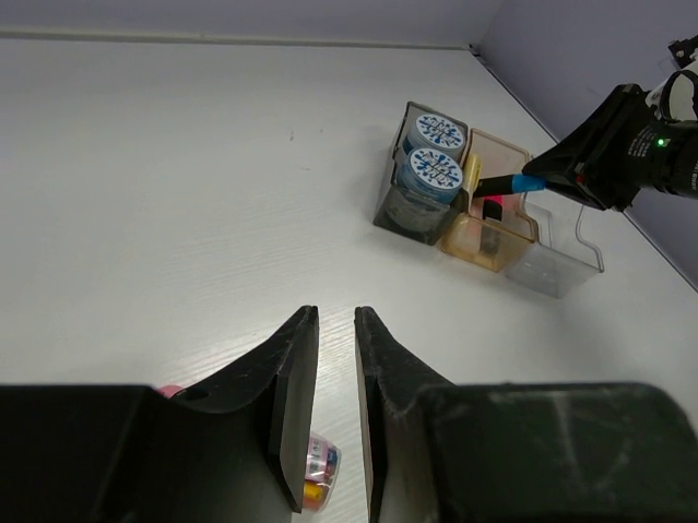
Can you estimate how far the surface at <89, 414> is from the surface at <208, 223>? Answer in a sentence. They're about 0.385 m apart.
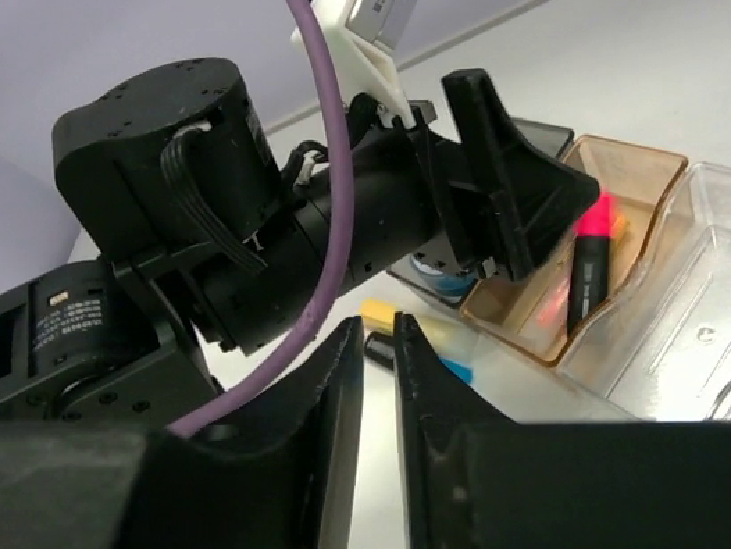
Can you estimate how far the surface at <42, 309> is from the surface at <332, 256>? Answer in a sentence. They're about 0.117 m apart.
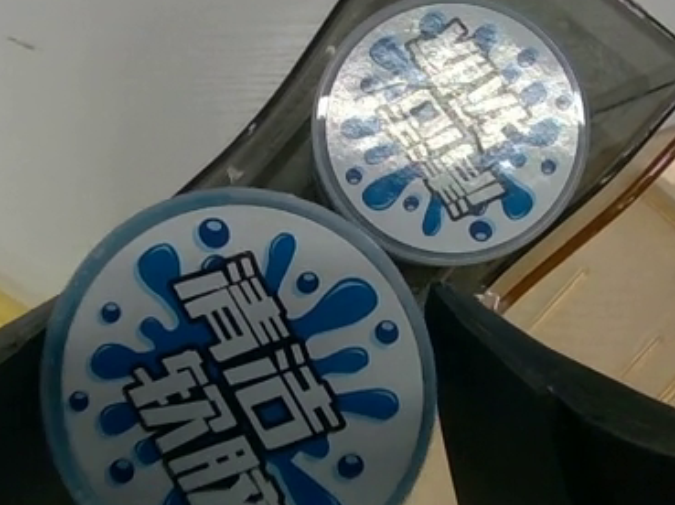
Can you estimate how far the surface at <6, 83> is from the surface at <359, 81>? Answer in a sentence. They're about 0.135 m apart.
